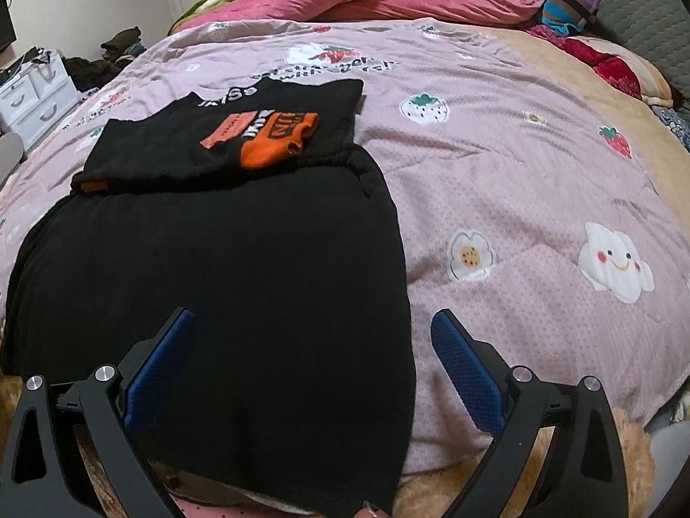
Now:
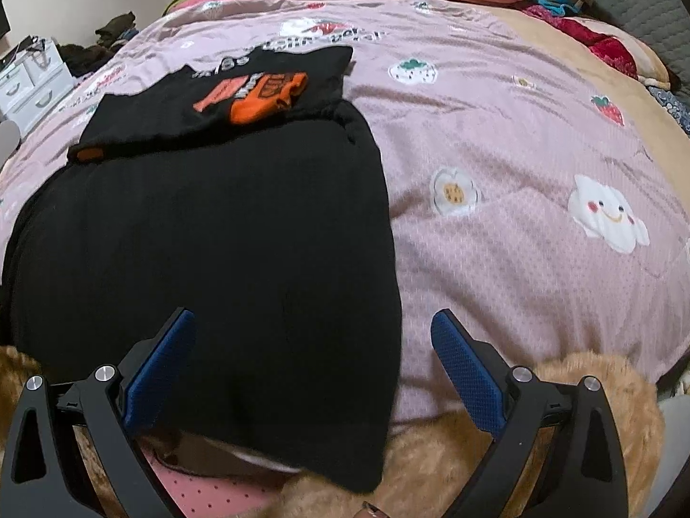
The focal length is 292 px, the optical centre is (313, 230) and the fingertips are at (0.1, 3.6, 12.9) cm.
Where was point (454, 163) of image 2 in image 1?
[470, 222]
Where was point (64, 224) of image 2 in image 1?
[69, 262]
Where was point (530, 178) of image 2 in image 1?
[543, 234]
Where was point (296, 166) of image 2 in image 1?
[311, 223]
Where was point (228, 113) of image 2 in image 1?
[238, 155]
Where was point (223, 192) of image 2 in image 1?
[236, 248]
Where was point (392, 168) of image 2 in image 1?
[409, 227]
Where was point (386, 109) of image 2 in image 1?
[400, 155]
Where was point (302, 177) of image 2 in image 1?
[317, 237]
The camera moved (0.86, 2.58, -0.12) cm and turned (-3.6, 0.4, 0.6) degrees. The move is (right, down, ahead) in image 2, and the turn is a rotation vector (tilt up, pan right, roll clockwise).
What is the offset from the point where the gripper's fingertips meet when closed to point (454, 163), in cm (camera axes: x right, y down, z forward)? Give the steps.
In image 1: (470, 222)
Lens distortion: too large to triangulate
Depth by eye ≈ 16.4 cm
Right of the camera ≈ 8.8 cm
Down from the camera ≈ -4.2 cm
From the fingertips = (right, down, depth) - fingertips = (8.8, -4.2, 16.4) - (0.1, 3.6, 12.9) = (8.7, -7.8, 3.5) cm
If I closed now, would that point be between the fingertips? no
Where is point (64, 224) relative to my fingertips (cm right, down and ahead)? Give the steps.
In image 1: (69, 262)
Lens distortion: too large to triangulate
Depth by eye ≈ 20.1 cm
Right of the camera ≈ -23.6 cm
Down from the camera ≈ -0.6 cm
From the fingertips = (right, down, depth) - fingertips = (-23.6, -0.6, 20.1) - (0.1, 3.6, 12.9) = (-23.7, -4.2, 7.2) cm
If I closed now, would that point be between the fingertips? no
